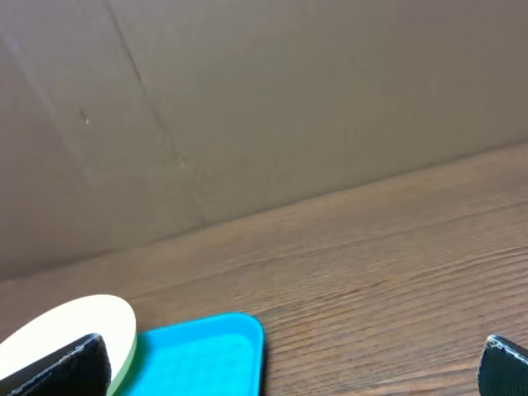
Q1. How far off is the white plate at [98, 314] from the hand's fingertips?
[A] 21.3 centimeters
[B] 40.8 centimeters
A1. B

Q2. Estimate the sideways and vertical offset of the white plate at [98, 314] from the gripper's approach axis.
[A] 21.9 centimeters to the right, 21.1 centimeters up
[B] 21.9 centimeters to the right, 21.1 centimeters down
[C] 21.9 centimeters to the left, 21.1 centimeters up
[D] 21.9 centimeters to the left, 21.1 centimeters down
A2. D

